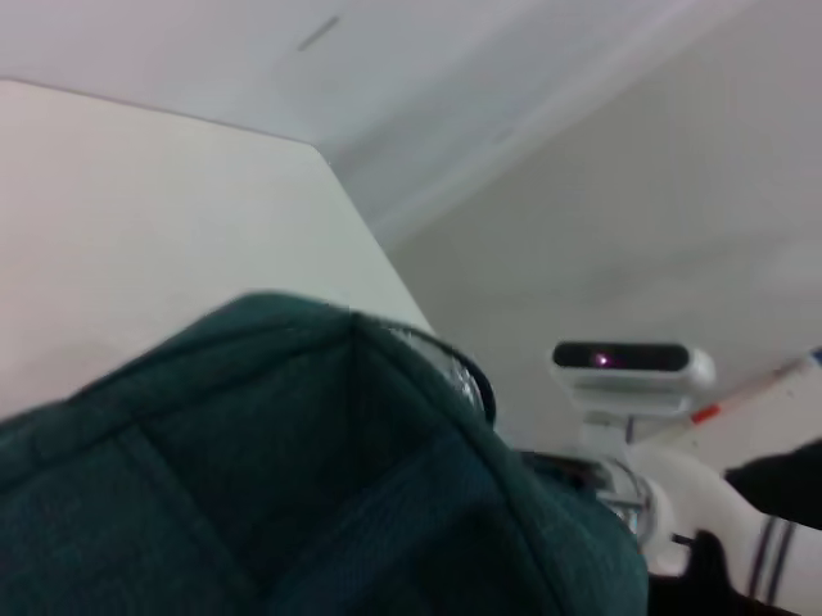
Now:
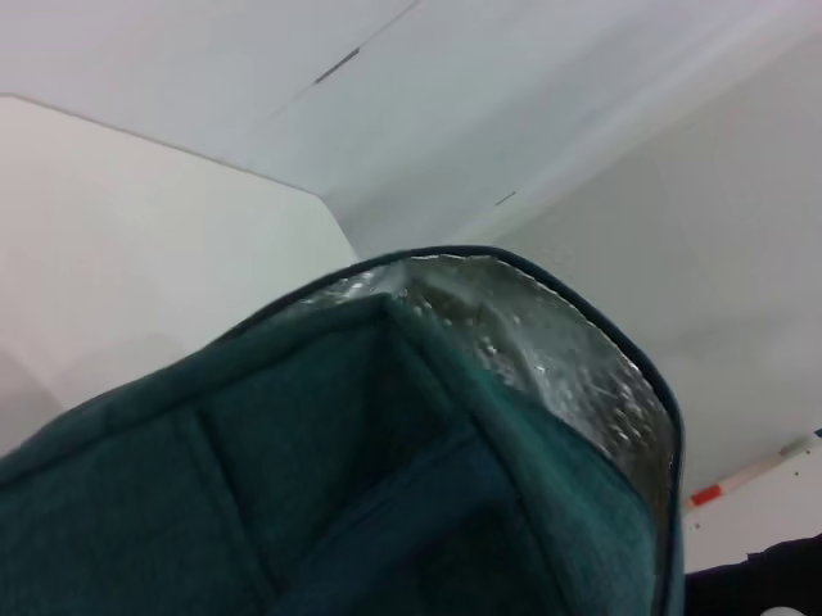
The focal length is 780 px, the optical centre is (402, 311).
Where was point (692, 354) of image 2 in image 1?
[691, 281]
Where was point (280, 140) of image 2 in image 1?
[270, 99]
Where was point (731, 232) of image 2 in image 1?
[729, 160]
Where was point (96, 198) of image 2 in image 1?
[101, 169]
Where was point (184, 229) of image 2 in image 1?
[182, 190]
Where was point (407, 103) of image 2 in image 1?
[391, 57]
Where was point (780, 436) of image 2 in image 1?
[775, 358]
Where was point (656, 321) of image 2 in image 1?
[656, 249]
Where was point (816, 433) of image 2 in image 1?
[811, 353]
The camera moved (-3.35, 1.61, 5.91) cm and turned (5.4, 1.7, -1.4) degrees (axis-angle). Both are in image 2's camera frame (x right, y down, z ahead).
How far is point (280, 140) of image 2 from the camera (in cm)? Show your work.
In image 1: (270, 99)
Lens distortion: small
With the camera's turn undone = (270, 99) rotated by (-5.4, -1.7, 1.4) degrees = (253, 172)
Shift in y = 172 - 140 = 32 px
Pixels from centre = 172 - 311 = -139 px
Depth = (focal length × move down - pixels from centre × move ahead) / shift = (780 × 1.61 - (-139) × 5.91) / 32 = (1255.8 - (-821.49)) / 32 = 2077.29 / 32 = 64.9 cm
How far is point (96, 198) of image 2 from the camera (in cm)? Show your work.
In image 1: (101, 169)
Lens distortion: small
With the camera's turn undone = (101, 169) rotated by (-5.4, -1.7, 1.4) degrees = (81, 235)
Shift in y = 235 - 198 = 37 px
Pixels from centre = 235 - 311 = -76 px
Depth = (focal length × move down - pixels from centre × move ahead) / shift = (780 × 1.61 - (-76) × 5.91) / 37 = (1255.8 - (-449.16)) / 37 = 1704.96 / 37 = 46.1 cm
